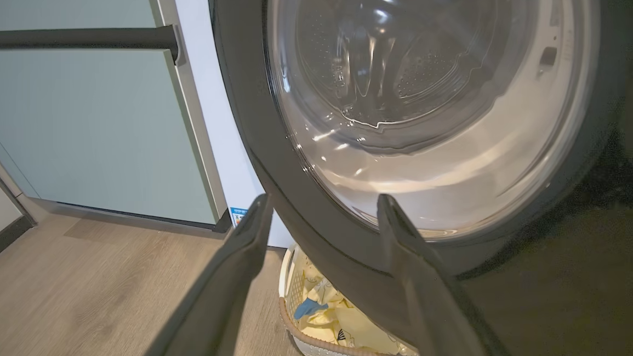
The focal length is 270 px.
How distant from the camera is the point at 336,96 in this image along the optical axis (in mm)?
392

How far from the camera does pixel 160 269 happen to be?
649mm

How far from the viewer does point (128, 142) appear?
1.650 ft

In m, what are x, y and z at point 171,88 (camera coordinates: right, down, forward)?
(-0.226, -0.139, 0.414)

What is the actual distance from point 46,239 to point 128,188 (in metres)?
0.38

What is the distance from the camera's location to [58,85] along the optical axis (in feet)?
1.46

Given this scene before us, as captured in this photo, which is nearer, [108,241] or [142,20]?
[142,20]

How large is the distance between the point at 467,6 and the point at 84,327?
0.85m

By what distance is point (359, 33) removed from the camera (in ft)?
1.10

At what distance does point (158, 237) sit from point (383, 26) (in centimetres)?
72.7

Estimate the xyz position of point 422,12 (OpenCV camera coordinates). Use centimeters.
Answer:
(12.8, -19.9, 30.6)

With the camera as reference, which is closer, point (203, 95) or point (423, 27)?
point (423, 27)

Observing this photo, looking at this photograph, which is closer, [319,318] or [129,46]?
[129,46]

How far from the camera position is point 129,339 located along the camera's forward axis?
1.741ft

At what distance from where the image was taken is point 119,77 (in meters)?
0.42

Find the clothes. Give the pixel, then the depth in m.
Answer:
(348,323), 0.437 m

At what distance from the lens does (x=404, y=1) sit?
302 millimetres

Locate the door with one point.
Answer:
[283, 191]

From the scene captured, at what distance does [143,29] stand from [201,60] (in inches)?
3.59
